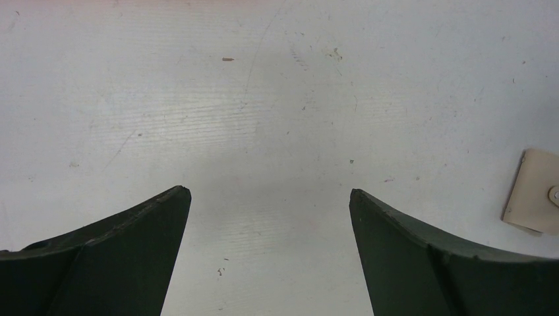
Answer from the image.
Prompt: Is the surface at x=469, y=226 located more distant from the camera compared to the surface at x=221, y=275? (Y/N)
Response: Y.

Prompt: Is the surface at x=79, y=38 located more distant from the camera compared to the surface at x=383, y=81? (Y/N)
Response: N.

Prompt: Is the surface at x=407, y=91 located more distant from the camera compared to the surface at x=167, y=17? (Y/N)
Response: Y.

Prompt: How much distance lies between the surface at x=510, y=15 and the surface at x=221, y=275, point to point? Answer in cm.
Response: Approximately 49.7 centimetres.

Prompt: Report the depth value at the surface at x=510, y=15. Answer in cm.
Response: Looks like 37.4 centimetres.

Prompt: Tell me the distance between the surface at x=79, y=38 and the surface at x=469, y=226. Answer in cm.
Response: About 51.6 centimetres apart.

